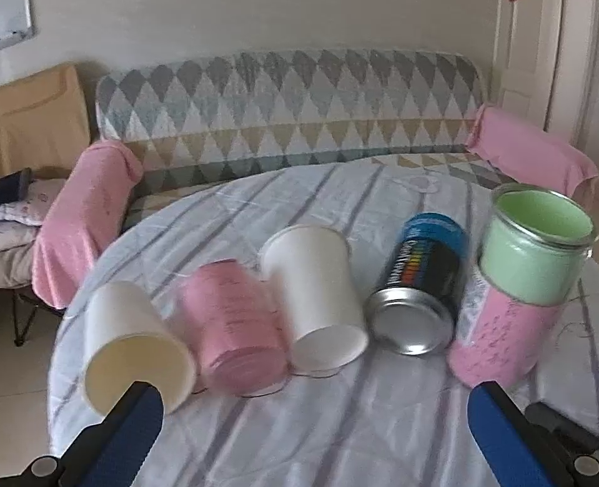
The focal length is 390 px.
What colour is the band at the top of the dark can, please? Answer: Blue
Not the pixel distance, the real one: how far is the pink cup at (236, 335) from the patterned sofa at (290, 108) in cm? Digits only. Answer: 124.6
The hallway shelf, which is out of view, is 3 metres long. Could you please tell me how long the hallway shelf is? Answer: The hallway shelf is 3 metres long.
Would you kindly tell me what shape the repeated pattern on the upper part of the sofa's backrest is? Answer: The pattern is made of diamond shapes.
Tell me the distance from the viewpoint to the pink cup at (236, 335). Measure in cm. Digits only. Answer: 21.9
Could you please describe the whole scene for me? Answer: Several cups and cans are arranged in a row on a table covered with a striped, light-coloured cloth. Behind the table is a patterned sofa with pink covers over its arms, and the tips of a gripper show at the bottom of the view.
